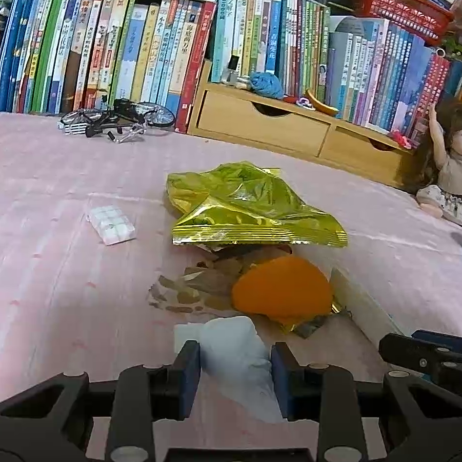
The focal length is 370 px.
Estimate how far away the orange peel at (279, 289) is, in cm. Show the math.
Real size ≈ 4.9 cm
Endpoints: (268, 259), (295, 330)
Size in the image = √((295 − 268)² + (330 − 259)²) = 76 px
Distance from the camera = focal length × real size / size in the image = 370 × 4.9 / 76 = 23.9 cm
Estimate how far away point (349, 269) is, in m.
0.334
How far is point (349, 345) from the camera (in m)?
0.243
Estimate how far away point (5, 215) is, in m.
0.251
